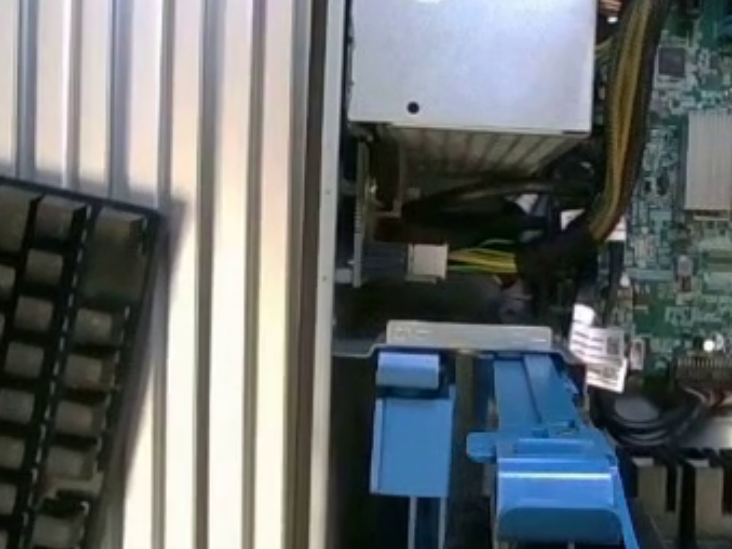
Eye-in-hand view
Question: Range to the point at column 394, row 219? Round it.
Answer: Seen from the camera, the point at column 394, row 219 lies at a depth of 30 cm.

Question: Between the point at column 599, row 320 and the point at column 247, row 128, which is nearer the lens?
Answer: Looking at the point at column 247, row 128 and the point at column 599, row 320, the camera sits closer to the point at column 599, row 320.

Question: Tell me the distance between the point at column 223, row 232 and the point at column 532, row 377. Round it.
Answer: The 3D distance between the point at column 223, row 232 and the point at column 532, row 377 comes to 23 cm.

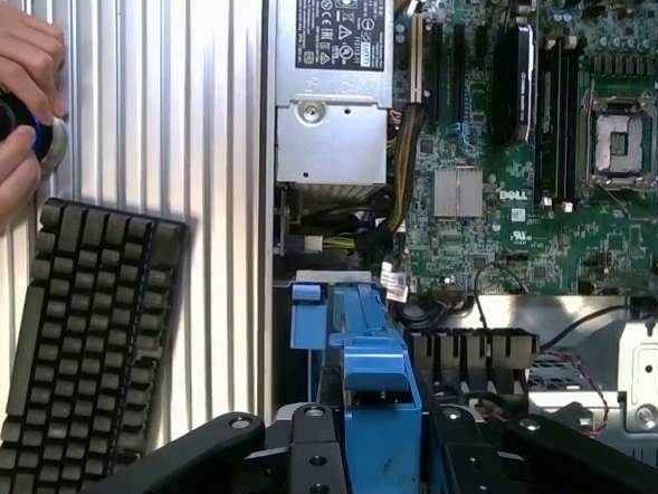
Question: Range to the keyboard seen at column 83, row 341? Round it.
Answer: Seen from the camera, the keyboard seen at column 83, row 341 lies at a depth of 39 cm.

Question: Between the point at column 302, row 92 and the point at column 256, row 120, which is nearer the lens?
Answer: Looking at the point at column 256, row 120 and the point at column 302, row 92, the camera sits closer to the point at column 302, row 92.

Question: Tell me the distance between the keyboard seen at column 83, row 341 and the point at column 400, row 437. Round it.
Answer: The 3D distance between the keyboard seen at column 83, row 341 and the point at column 400, row 437 comes to 36 cm.

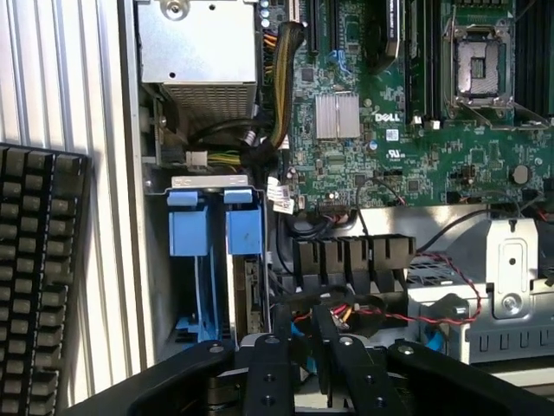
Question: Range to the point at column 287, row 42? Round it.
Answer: Seen from the camera, the point at column 287, row 42 lies at a depth of 26 cm.

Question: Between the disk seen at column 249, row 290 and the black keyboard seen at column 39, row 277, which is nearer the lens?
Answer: Looking at the black keyboard seen at column 39, row 277 and the disk seen at column 249, row 290, the camera sits closer to the disk.

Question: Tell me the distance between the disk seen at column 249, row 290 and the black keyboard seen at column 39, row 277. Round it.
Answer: The 3D distance between the disk seen at column 249, row 290 and the black keyboard seen at column 39, row 277 comes to 24 cm.

